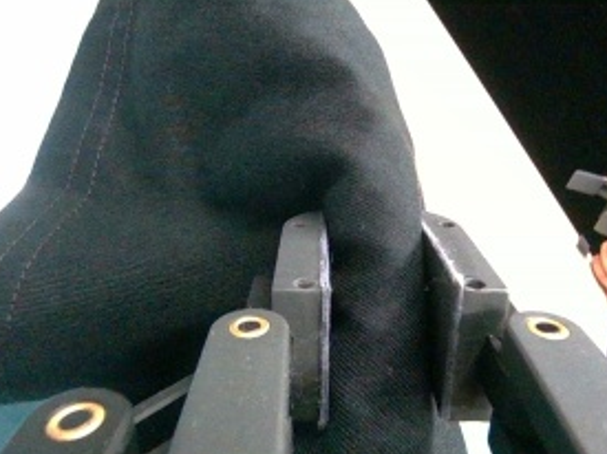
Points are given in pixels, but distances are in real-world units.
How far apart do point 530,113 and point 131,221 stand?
4.653 ft

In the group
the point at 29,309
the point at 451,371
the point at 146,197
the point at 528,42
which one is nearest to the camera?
the point at 451,371

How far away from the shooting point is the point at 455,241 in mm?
94

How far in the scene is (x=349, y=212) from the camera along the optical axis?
0.095 metres

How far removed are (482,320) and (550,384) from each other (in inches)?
0.83

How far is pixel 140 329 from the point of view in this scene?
11.2 centimetres

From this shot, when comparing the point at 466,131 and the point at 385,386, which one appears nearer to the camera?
the point at 385,386

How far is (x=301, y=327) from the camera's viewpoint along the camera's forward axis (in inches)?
3.03

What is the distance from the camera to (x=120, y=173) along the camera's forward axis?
0.450 ft

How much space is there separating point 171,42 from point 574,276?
1.845ft

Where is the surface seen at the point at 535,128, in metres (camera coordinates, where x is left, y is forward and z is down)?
(-0.660, 1.323, -0.279)

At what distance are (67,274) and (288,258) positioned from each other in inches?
2.20

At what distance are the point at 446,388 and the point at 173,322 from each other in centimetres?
6.3

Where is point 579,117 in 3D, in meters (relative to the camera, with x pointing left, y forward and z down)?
(-0.746, 1.249, -0.295)

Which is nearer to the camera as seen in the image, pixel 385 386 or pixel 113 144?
pixel 385 386

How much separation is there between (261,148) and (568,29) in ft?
4.592

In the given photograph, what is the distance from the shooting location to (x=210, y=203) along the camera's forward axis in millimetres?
122

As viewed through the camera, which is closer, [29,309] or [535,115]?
[29,309]

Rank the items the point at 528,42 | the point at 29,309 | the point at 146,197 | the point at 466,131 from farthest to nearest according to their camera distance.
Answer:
the point at 528,42 → the point at 466,131 → the point at 146,197 → the point at 29,309

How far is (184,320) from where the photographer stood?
0.113m

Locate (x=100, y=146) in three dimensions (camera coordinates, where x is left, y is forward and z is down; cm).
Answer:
(5.9, 14.2, -2.3)

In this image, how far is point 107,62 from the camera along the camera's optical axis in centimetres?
15.3

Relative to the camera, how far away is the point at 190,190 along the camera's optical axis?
125 mm
